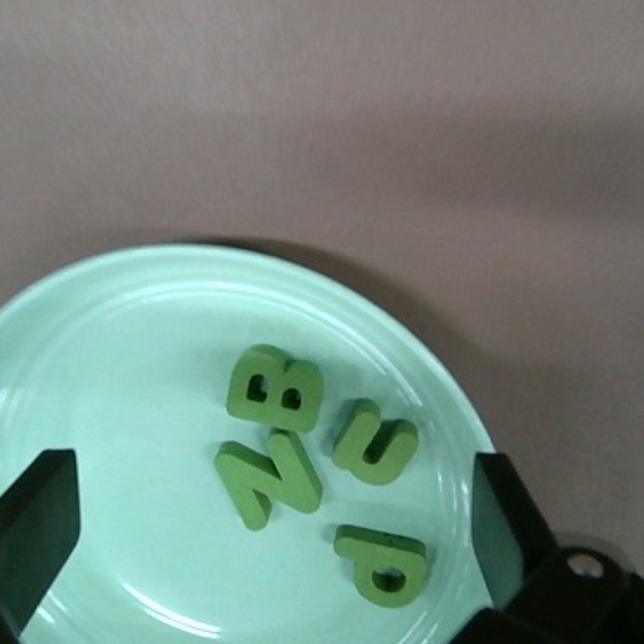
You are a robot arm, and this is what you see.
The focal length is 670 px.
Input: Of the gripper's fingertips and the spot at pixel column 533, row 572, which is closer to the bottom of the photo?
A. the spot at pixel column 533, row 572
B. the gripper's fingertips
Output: A
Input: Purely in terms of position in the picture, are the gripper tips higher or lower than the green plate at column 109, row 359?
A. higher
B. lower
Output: B
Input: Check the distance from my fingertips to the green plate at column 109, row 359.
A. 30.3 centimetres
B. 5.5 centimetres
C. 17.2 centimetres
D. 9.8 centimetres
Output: D
